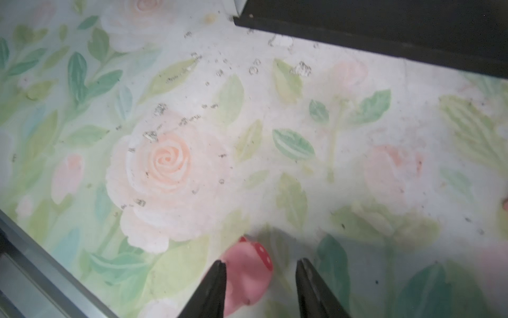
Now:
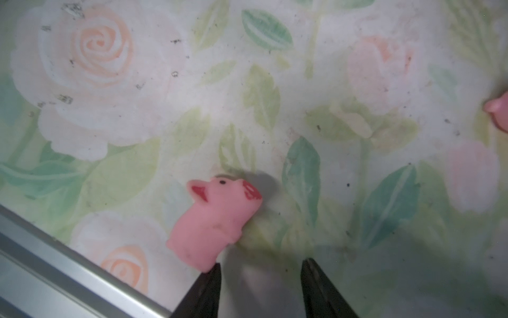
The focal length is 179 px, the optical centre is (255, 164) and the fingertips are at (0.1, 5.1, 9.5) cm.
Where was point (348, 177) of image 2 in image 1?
[376, 274]
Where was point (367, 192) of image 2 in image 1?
[397, 291]
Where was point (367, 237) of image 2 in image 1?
out of view
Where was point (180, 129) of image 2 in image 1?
[225, 227]
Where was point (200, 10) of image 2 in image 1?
[240, 131]
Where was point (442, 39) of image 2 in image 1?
[448, 144]
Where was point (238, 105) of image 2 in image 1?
[272, 206]
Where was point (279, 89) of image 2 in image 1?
[306, 192]
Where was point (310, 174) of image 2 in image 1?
[339, 270]
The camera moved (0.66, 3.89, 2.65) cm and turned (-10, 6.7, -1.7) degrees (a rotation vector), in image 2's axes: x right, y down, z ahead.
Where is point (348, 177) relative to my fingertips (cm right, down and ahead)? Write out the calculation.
Same point in image 1: (376, 274)
Lens distortion: small, but non-square pixels can throw off triangulation
Depth ≈ 10.4 cm
Right of the camera = (x - centre x) * depth / focal length = (348 - 255) * 10.4 / 179 = 5.4 cm
Down from the camera = (y - centre y) * depth / focal length = (177 - 164) * 10.4 / 179 = 0.8 cm
From the fingertips = (right, down, depth) - fingertips = (5.4, 0.8, 10.4) - (0.1, 5.1, 9.5) = (5.3, -4.3, 0.9) cm
Between the fingers? no
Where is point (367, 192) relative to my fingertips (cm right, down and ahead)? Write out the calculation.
Same point in image 1: (397, 291)
Lens distortion: small, but non-square pixels can throw off triangulation
Depth ≈ 10.3 cm
Right of the camera = (x - centre x) * depth / focal length = (367 - 255) * 10.3 / 179 = 6.4 cm
Down from the camera = (y - centre y) * depth / focal length = (192 - 164) * 10.3 / 179 = 1.6 cm
From the fingertips = (right, down, depth) - fingertips = (6.4, 1.6, 10.3) - (0.1, 5.1, 9.5) = (6.3, -3.5, 0.8) cm
Between the fingers? no
